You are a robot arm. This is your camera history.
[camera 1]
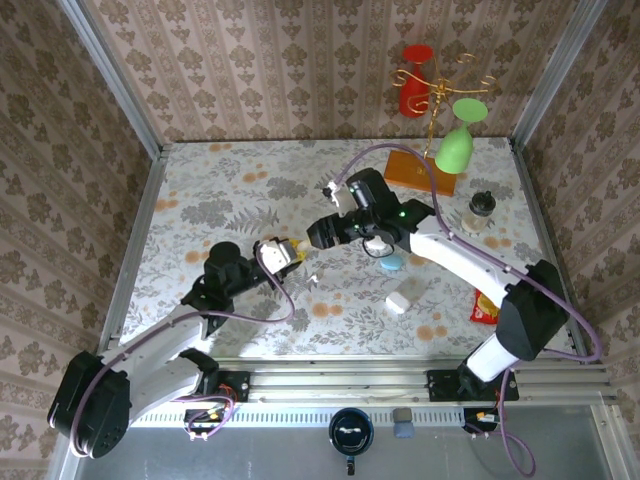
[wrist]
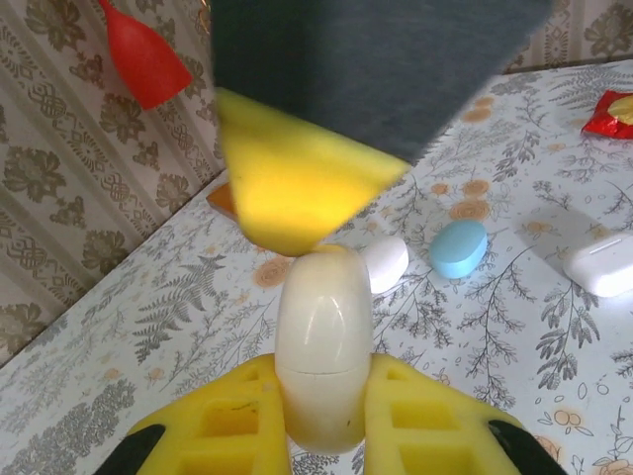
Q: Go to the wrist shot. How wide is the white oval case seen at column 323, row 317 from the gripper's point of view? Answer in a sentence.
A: My estimate is 2.0 cm.
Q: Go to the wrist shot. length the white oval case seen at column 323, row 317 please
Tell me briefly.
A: close to 4.3 cm
